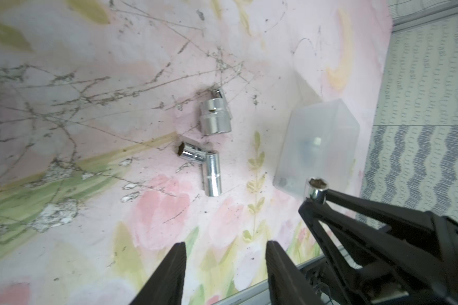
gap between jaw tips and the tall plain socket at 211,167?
102 millimeters
